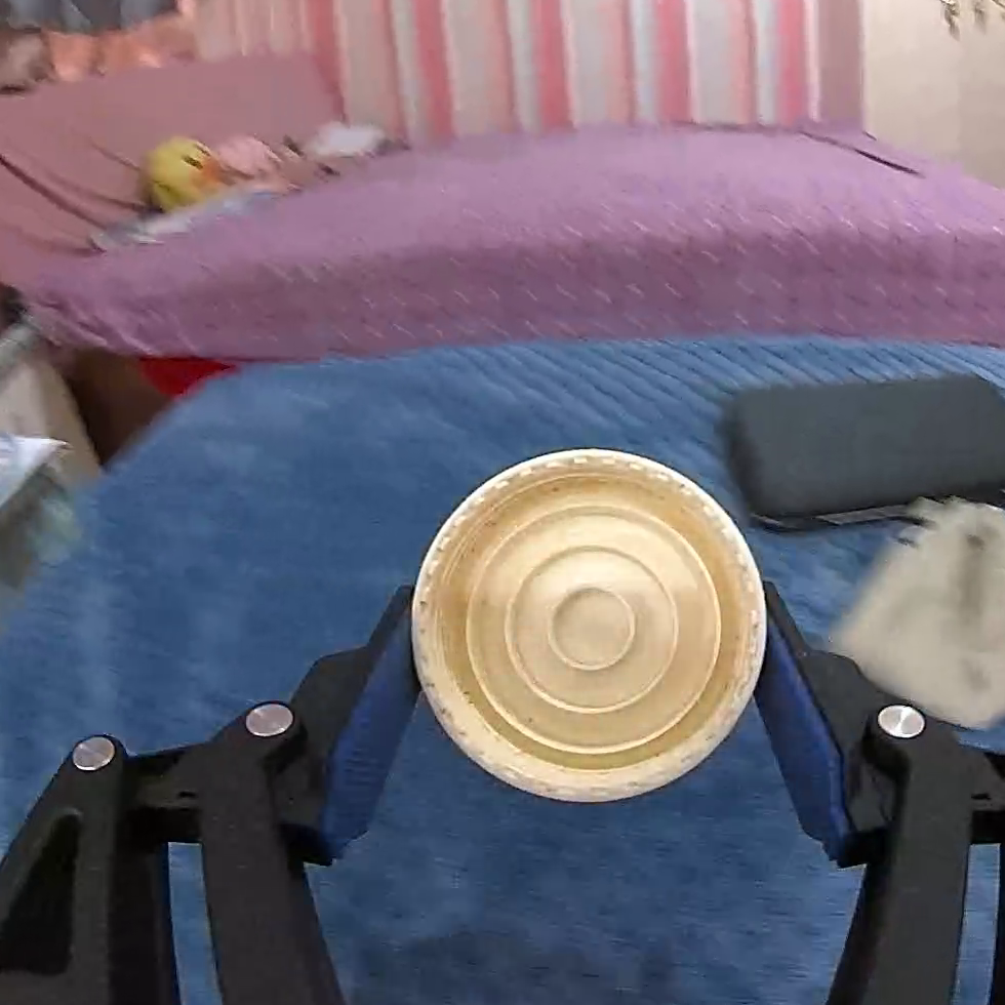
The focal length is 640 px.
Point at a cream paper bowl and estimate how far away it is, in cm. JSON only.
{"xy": [589, 626], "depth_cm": 10.3}
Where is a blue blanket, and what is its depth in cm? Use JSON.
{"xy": [296, 528], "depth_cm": 25.4}
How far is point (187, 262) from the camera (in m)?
0.966
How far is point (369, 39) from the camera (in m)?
2.357
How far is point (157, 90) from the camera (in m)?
1.422
